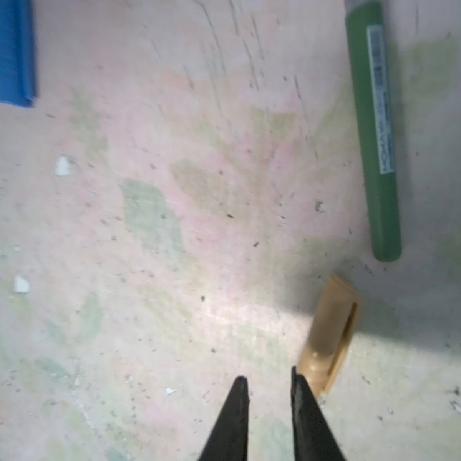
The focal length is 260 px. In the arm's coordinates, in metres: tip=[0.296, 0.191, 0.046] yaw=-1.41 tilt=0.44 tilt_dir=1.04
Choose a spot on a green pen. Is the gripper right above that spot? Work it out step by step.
Green pen: pixel (366, 43)
Where the gripper would land: (287, 339)
Gap right in the picture ≈ 0.029 m
Gap up in the picture ≈ 0.110 m
Picture right, in the arm's axes = (cos(yaw), sin(yaw)) = (cos(-1.41), sin(-1.41)) = (0.160, -0.987)
Picture up, in the arm's axes = (-sin(yaw), cos(yaw)) = (0.987, 0.160)
Move = gap right × picture right + gap up × picture up = 0.029 × (0.160, -0.987) + 0.110 × (0.987, 0.160) = (0.113, -0.011) m
Goal = tip + move = (0.296, 0.191) + (0.113, -0.011) = (0.409, 0.180) m
Length of the move = √(0.113² + (-0.011)²) = 0.114 m
Lined up (within 0.02 m)? 0.114 ≥ 0.02, so no
